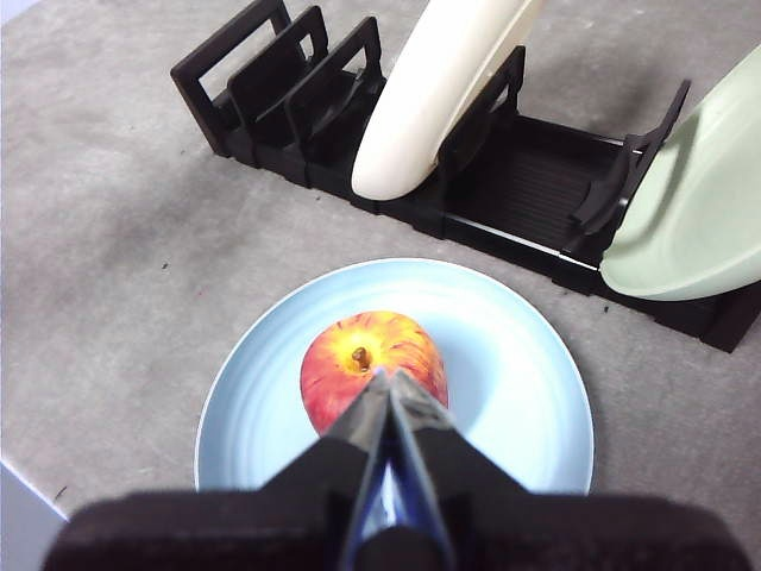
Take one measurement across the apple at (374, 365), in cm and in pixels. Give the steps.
Physical size: about 6.6 cm
Opposite edges: (301, 382), (437, 352)
Apparent size = sqrt((437 - 301)^2 + (382 - 352)^2) = 139 px
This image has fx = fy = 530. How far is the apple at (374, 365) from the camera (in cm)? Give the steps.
Depth = focal length * physical size / apparent size = 530 * 6.6 / 139 = 25.2 cm
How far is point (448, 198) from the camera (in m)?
0.344
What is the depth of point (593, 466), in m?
0.268
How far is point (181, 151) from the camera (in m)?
0.458
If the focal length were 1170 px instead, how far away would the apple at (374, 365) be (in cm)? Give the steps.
Depth = focal length * physical size / apparent size = 1170 * 6.6 / 139 = 55.6 cm
